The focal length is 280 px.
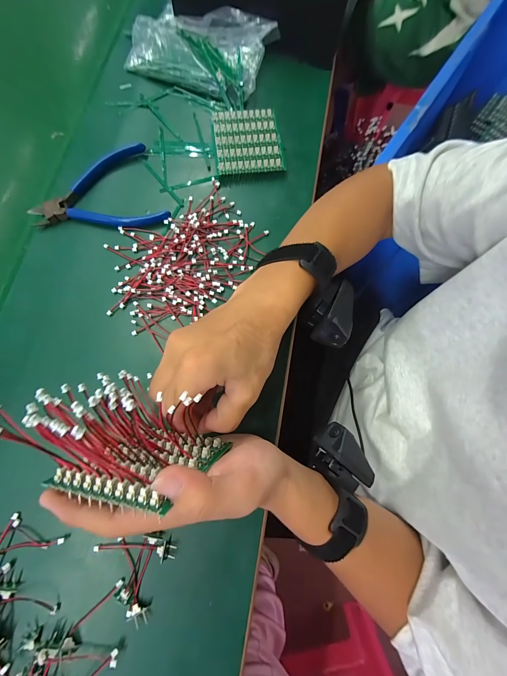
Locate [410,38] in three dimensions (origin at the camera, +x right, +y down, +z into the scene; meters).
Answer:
(0.392, -0.750, 0.699)

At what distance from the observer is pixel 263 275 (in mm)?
230

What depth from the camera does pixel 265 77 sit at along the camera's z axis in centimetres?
37.8

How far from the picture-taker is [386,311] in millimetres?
497

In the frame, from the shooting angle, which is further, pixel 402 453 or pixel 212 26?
pixel 212 26

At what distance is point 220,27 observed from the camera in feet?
1.226

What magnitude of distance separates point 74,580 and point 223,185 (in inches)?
16.36

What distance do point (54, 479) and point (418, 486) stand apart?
0.322 m

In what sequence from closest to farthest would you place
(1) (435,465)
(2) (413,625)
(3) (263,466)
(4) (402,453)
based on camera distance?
(3) (263,466), (2) (413,625), (1) (435,465), (4) (402,453)

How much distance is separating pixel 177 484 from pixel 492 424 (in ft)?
0.797

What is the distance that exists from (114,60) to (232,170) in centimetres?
25.0

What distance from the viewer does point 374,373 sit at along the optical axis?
15.33 inches

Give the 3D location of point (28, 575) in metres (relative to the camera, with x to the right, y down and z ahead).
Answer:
(-0.189, 0.200, 0.235)

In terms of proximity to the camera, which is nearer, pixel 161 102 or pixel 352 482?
pixel 352 482

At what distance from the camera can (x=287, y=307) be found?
0.707 ft

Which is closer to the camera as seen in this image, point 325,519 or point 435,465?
point 325,519

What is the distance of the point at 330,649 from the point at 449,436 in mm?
837

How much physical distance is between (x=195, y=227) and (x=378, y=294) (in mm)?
436

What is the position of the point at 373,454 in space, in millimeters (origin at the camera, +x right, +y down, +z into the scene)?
(148, 145, 346)

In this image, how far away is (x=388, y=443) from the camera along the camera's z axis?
337 millimetres

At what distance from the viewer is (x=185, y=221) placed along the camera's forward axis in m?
0.313

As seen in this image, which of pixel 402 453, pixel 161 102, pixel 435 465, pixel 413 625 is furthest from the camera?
pixel 161 102

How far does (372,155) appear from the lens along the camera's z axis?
59.6 centimetres
